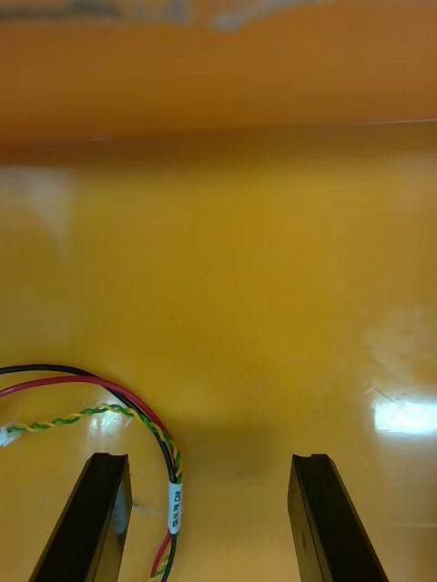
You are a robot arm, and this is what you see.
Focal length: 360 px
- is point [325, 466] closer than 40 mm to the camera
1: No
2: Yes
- 1: No
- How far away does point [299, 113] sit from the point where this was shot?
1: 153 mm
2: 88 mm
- 2: 88 mm
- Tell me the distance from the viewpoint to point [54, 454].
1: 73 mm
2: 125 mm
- 2: 125 mm
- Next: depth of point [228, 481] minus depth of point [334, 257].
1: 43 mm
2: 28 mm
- 2: 28 mm
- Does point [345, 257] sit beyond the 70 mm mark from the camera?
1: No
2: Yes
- 2: Yes
